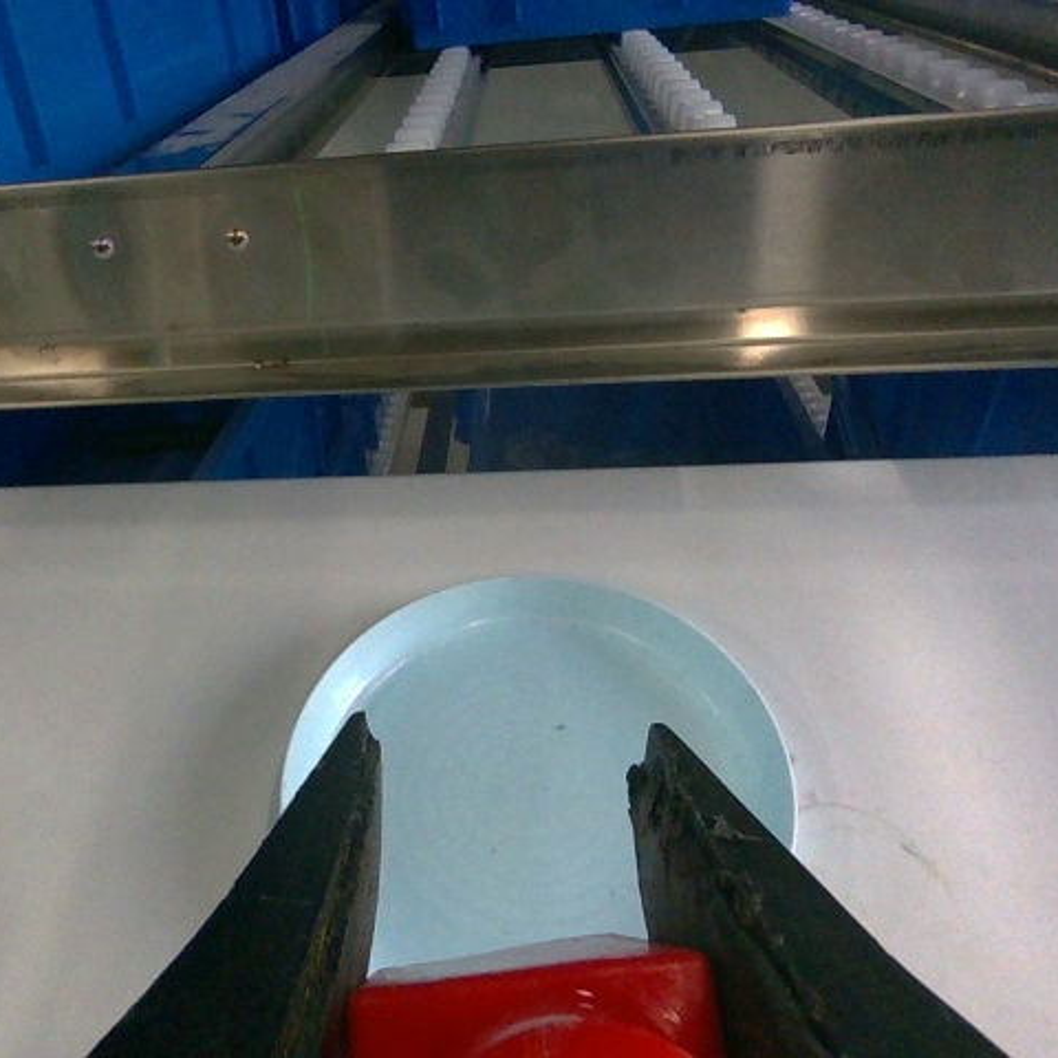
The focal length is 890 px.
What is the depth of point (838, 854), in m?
0.310
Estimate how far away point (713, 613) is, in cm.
39.2
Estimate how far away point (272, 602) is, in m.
0.424
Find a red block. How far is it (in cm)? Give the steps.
Location: (532, 1003)
Endpoints: (351, 1002), (715, 1002)
Apparent span = 715 - 351 = 364 px
Real span ~ 3.1 cm
Depth = focal length * real span / apparent span = 890 * 3.1 / 364 = 7.6 cm
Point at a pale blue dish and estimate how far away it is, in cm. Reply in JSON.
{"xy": [686, 708], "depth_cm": 35.6}
